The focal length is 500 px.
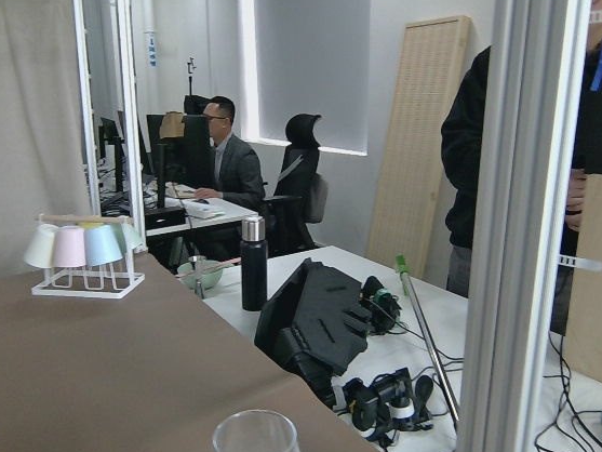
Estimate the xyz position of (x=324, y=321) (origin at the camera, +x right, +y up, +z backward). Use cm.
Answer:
(4.4, -18.0, -94.5)

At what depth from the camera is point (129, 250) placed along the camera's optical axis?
1.194 meters

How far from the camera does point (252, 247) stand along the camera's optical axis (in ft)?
4.160

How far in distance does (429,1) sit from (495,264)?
2.748 m

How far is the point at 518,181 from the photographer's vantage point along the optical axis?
0.402 meters

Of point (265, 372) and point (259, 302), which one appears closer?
point (265, 372)

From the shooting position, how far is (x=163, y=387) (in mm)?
792

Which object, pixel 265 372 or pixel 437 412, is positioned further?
pixel 437 412

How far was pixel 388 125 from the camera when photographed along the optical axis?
2965mm

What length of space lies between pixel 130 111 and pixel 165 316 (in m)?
0.609

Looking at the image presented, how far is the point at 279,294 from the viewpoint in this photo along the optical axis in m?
1.029

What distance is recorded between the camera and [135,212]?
139.6 cm

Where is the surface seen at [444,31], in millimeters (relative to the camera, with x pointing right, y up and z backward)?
(759, 1027, -2644)

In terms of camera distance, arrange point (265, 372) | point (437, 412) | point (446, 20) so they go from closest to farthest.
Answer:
point (265, 372) < point (437, 412) < point (446, 20)

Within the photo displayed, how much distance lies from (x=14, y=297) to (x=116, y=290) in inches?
9.17

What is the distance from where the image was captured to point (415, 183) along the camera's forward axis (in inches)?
110.72

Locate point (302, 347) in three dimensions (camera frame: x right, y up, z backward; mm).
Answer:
(2, -213, -883)

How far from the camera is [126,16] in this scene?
1295 millimetres

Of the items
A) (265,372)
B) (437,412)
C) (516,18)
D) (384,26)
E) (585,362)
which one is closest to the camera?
(516,18)

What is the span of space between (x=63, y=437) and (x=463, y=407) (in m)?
0.529

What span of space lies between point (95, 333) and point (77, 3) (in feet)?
4.417

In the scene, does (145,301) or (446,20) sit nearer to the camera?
(145,301)

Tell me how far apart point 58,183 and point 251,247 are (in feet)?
3.175
